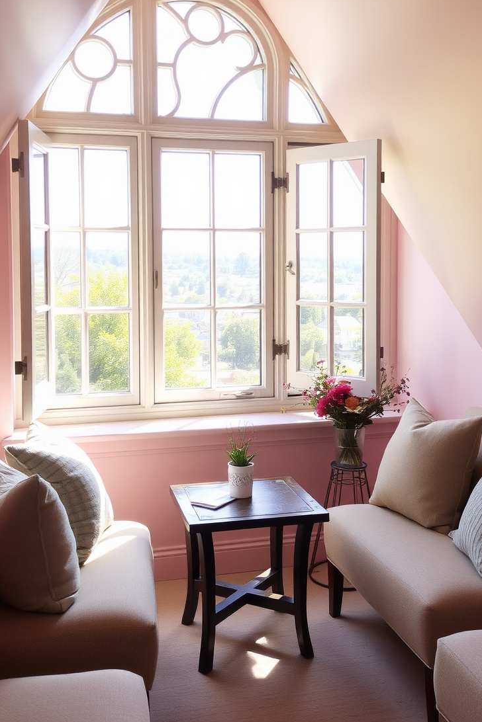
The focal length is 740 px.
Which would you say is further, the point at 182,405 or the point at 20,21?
the point at 182,405

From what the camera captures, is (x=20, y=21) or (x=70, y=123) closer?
(x=20, y=21)

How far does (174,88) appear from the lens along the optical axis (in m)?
3.89

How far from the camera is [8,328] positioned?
343 centimetres

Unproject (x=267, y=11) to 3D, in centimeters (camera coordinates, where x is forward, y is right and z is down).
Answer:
(390, 14, -187)

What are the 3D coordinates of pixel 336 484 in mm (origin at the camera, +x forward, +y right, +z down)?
(3900, 493, 638)

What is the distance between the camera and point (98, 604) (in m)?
2.38

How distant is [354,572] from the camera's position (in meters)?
3.01

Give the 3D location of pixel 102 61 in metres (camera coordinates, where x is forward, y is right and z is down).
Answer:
(3.78, -0.72, -1.55)

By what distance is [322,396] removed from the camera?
367cm

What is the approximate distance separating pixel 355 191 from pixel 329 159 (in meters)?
0.23

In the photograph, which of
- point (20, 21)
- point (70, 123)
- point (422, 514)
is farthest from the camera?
point (70, 123)

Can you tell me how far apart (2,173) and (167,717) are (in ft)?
7.76

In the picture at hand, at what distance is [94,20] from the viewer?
3573mm

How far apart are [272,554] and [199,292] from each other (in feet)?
4.69

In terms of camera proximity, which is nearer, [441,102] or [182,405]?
[441,102]

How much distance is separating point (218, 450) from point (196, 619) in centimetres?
81

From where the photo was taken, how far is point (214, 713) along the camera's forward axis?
8.70 ft

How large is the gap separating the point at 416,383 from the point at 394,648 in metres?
1.50

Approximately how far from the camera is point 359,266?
3.84 metres

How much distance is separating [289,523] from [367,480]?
3.68ft

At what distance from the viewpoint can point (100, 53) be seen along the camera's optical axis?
378 cm

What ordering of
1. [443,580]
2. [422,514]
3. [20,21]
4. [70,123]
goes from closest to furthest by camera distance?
[20,21]
[443,580]
[422,514]
[70,123]
